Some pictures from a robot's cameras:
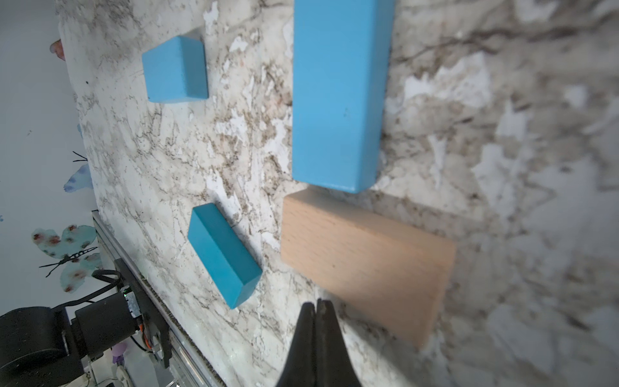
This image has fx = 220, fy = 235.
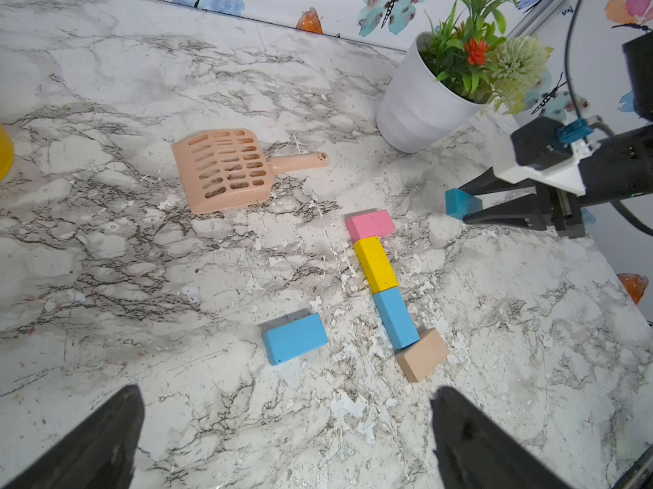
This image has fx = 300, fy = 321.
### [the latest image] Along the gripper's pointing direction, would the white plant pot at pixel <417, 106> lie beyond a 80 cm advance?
No.

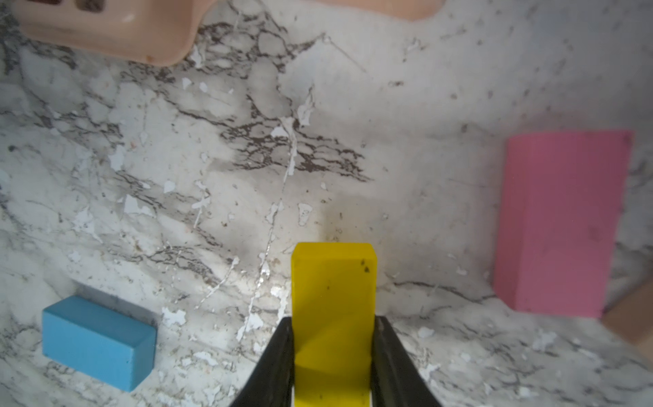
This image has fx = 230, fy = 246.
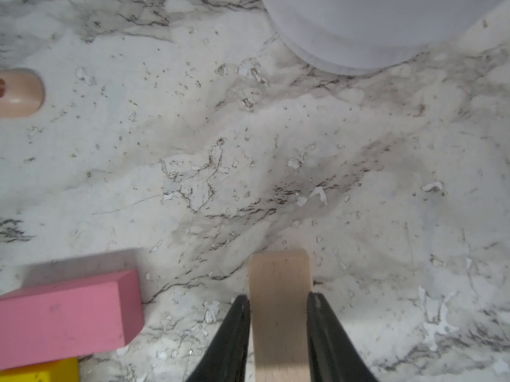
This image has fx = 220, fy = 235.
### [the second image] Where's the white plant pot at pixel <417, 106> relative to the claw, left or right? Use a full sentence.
For alignment with the white plant pot at pixel <417, 106>, the direction of travel is right.

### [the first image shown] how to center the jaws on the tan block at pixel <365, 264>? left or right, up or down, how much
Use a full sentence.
The lateral and vertical move bringing the gripper in line with the tan block at pixel <365, 264> is 1.7 cm right and 3.7 cm up.

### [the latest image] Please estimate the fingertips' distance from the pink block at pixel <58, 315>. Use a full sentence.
Measured from the fingertips, the pink block at pixel <58, 315> is 9.6 cm away.

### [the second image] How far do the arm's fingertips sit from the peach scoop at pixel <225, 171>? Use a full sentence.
The Euclidean distance from the gripper fingertips to the peach scoop at pixel <225, 171> is 25.3 cm.

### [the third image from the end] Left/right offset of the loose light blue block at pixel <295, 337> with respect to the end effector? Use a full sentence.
The lateral shift required before the jaws line up with the loose light blue block at pixel <295, 337> is 0.9 cm right.

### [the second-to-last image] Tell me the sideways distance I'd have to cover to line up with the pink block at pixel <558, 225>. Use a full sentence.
The lateral move that lines the hand up with the pink block at pixel <558, 225> is 7.8 cm right.

